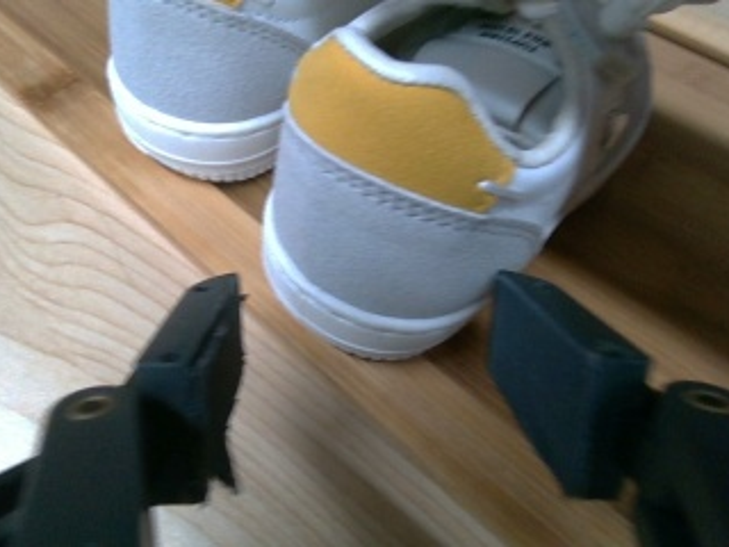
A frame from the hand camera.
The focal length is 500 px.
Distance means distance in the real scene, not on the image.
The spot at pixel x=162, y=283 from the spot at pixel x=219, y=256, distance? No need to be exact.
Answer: 2 cm
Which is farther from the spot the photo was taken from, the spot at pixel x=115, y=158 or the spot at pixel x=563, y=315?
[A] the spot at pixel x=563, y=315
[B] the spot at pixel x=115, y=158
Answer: [B] the spot at pixel x=115, y=158
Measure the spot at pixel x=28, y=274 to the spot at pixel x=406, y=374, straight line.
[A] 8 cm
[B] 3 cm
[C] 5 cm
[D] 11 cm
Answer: [D] 11 cm
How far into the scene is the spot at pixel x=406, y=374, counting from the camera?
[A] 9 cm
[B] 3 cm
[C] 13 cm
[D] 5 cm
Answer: [C] 13 cm
